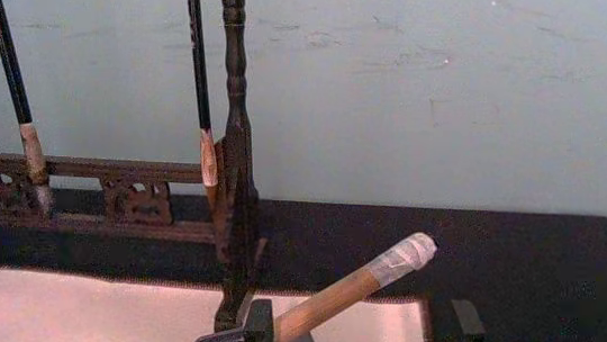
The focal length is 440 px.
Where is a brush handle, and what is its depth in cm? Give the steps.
Pixel: (409, 254)
Edges: (344, 278), (358, 301)
Apparent size = sqrt((358 - 344)**2 + (301 - 278)**2) = 27 px
True size ~ 1.3 cm
Distance from the camera = focal length * true size / apparent size = 440 * 1.3 / 27 = 21.2 cm
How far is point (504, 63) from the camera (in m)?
0.411
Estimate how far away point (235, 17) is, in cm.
25.3
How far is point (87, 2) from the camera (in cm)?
41.5
